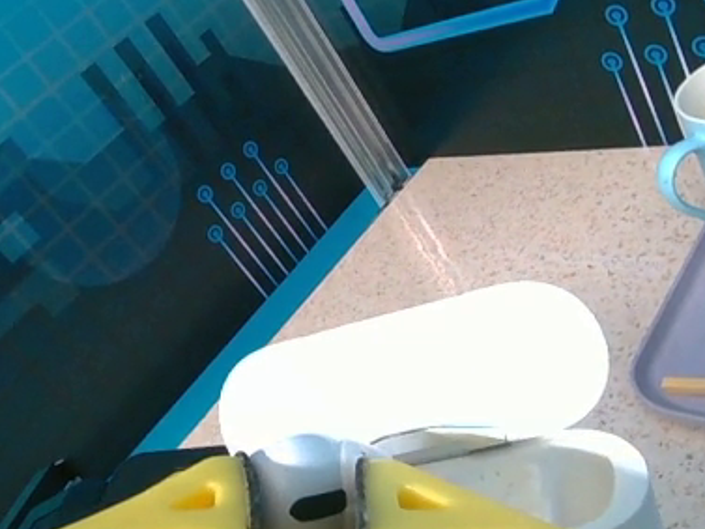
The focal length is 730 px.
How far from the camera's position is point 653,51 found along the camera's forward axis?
1.891 feet

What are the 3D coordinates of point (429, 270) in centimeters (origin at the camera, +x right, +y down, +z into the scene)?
(6.8, 0.5, 67.2)

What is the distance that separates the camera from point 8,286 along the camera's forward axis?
2.083 ft

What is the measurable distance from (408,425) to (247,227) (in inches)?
27.33

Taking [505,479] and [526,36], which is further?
[526,36]

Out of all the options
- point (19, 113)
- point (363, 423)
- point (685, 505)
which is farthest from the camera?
point (19, 113)

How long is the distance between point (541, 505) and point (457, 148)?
28.61 inches

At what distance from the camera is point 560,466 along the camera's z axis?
100mm

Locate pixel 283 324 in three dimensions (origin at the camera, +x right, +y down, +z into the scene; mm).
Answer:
(-72, 61, 752)

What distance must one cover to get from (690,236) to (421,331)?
0.483 metres

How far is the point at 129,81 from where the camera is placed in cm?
69.4

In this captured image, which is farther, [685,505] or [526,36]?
[526,36]

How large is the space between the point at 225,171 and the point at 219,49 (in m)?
0.128

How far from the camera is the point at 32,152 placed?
2.100ft

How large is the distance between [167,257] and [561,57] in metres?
0.416

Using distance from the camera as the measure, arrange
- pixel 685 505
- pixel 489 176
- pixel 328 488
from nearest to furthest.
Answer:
pixel 328 488 → pixel 685 505 → pixel 489 176

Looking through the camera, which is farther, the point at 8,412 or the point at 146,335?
the point at 146,335

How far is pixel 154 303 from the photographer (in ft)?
2.380

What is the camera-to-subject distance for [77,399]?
68.2 centimetres

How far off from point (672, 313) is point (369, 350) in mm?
422

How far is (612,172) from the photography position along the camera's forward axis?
0.639m

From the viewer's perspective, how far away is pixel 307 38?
2.600 feet

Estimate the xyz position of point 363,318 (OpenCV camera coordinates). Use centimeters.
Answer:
(0.9, 4.8, 66.7)
